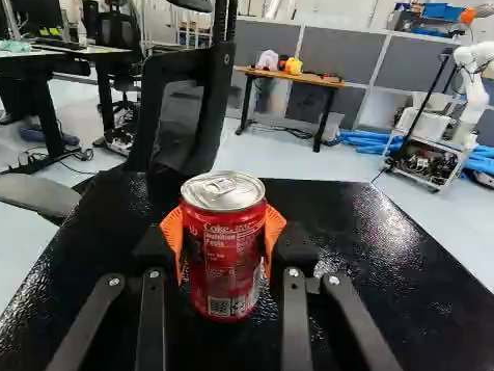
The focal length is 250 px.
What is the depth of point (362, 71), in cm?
260.3
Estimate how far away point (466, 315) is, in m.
0.229
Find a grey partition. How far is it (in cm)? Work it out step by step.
Location: (341, 62)
Edges: (301, 49), (376, 59)
Apparent size = sqrt((376 - 301)**2 + (59 - 49)**2) = 76 px
Real size ~ 75.9 cm
Depth = focal length * real size / apparent size = 250 * 75.9 / 76 = 249.7 cm
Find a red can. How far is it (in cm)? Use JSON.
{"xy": [224, 248], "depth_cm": 15.7}
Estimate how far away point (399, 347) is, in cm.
20.0
